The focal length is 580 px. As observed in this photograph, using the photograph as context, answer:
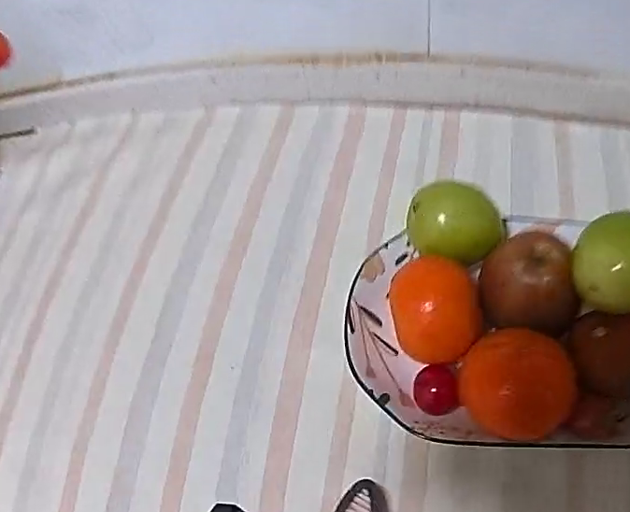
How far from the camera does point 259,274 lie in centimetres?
41.5

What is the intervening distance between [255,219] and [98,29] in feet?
0.849

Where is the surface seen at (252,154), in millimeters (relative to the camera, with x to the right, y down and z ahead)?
(-56, -88, 492)

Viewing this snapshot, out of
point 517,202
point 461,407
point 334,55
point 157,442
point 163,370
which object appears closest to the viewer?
point 461,407

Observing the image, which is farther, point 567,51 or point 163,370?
point 567,51

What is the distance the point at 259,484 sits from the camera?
32.3cm

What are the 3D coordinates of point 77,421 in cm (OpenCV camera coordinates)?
(-17.3, 10.8, 37.1)

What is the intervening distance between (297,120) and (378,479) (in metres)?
0.324

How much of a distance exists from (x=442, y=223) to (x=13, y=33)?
480mm

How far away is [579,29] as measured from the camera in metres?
0.408

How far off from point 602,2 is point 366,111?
0.223 meters

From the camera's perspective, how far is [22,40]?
50.9cm

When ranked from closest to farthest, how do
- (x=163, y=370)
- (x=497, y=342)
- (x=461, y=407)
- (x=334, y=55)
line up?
1. (x=497, y=342)
2. (x=461, y=407)
3. (x=163, y=370)
4. (x=334, y=55)

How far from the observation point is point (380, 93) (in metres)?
0.496

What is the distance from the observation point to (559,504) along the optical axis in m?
0.282

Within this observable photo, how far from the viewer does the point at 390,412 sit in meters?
0.305

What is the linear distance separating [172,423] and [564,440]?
24.4cm

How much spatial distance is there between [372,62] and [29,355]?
1.205ft

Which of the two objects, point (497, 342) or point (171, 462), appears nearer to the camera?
point (497, 342)

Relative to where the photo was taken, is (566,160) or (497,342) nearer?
(497,342)

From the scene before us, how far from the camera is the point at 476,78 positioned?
1.512ft

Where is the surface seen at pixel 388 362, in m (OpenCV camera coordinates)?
(0.044, 0.065, 0.340)

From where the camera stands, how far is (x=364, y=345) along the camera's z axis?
1.116ft
